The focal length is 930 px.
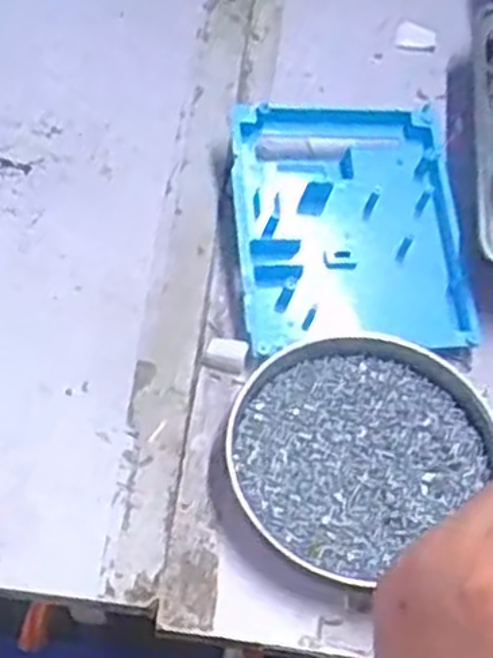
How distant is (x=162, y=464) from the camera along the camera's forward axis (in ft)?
1.508

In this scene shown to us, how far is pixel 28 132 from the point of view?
57.8 cm

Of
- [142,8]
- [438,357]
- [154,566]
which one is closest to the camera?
[154,566]

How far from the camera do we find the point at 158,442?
465 mm

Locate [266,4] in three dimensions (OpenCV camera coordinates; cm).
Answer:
(1.3, -22.0, 66.8)

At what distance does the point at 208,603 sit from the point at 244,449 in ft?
0.261

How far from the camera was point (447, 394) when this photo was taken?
19.33 inches

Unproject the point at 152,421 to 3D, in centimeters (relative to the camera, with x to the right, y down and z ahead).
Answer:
(-4.8, 4.8, 47.0)

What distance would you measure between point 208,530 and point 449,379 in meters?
0.151

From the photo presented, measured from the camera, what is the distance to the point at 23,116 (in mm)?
583

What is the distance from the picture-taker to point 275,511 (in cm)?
44.2

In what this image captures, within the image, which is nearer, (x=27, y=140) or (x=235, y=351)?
(x=235, y=351)

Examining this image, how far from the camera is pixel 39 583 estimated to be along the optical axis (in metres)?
0.419

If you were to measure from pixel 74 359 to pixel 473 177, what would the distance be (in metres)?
0.261

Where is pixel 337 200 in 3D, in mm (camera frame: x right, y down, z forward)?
(53, -74, 560)

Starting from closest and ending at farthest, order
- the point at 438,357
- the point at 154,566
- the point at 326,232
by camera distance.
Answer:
1. the point at 154,566
2. the point at 438,357
3. the point at 326,232

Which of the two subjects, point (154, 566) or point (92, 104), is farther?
point (92, 104)

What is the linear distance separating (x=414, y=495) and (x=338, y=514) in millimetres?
42

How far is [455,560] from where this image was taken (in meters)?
0.285

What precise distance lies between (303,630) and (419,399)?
139 mm

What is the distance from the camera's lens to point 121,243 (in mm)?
540

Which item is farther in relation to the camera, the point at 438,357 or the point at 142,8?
the point at 142,8

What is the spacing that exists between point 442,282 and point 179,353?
15.6cm
